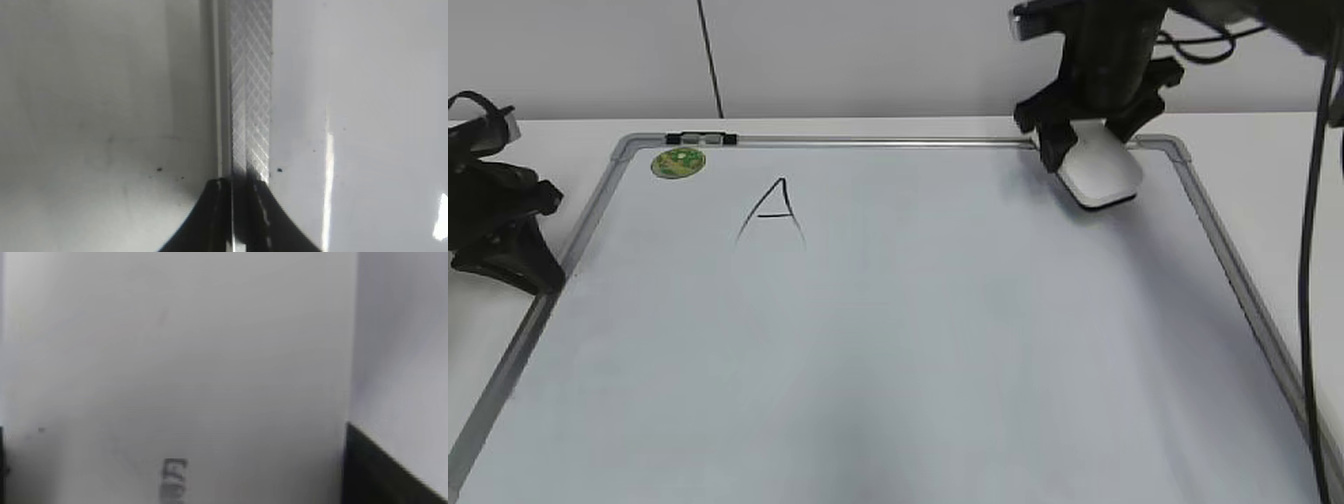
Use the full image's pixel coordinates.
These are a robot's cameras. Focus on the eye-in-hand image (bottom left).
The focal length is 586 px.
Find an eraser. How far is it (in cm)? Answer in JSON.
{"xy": [179, 376], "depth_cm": 10.3}
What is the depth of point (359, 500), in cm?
9.5
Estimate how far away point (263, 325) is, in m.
0.101
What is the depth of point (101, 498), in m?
0.105
